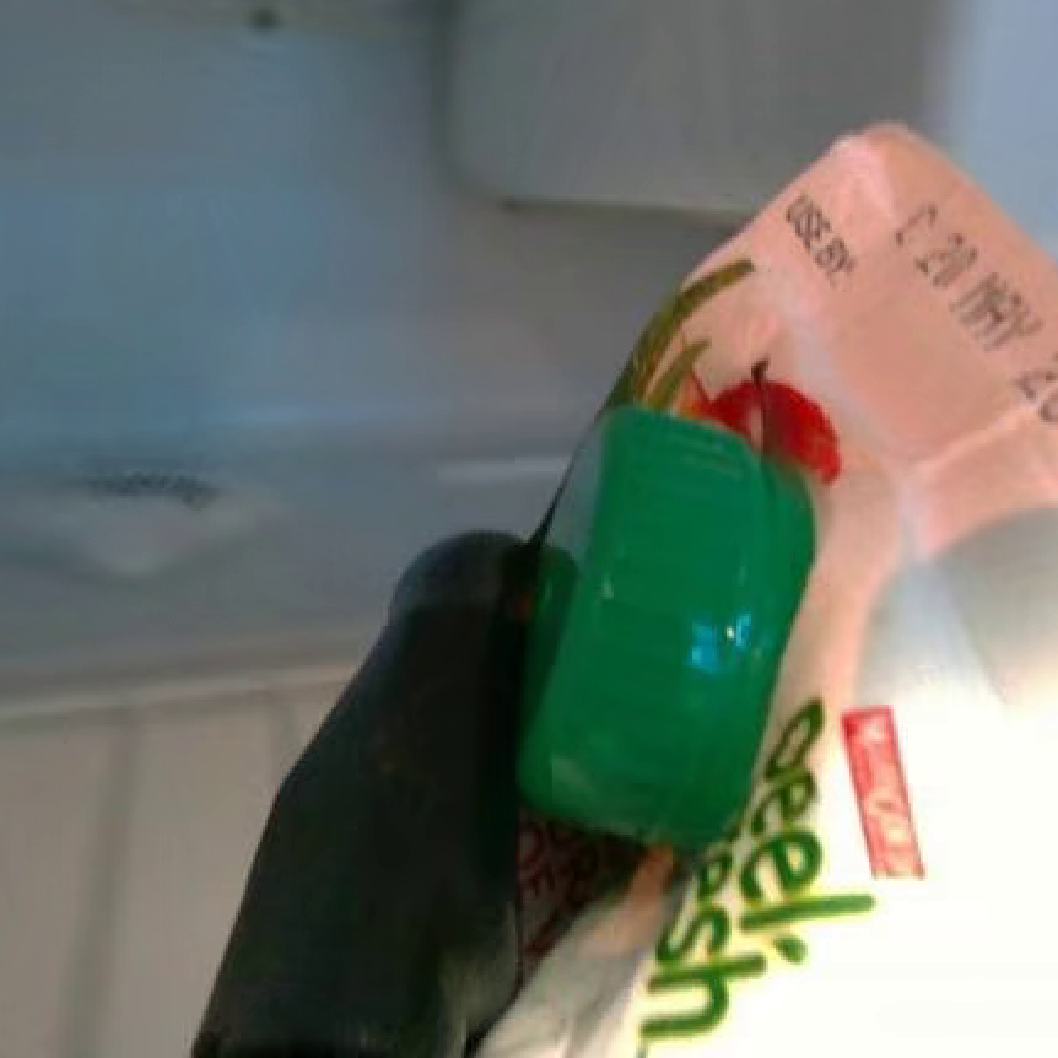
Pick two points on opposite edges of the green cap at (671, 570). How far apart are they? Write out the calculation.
Actual size ≈ 2.6 cm
Edge pixels: (600, 831), (711, 424)
Size in pixels = √((711 - 600)² + (831 - 424)²) = 422 px
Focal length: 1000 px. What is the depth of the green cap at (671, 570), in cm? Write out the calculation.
Distance = focal length × actual size / size in pixels = 1000 × 2.6 / 422 = 6.2 cm
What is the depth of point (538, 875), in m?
0.069
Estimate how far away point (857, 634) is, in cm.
6.0
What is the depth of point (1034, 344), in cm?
6.1
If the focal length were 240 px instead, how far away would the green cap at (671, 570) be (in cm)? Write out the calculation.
Distance = focal length × actual size / size in pixels = 240 × 2.6 / 422 = 1.5 cm
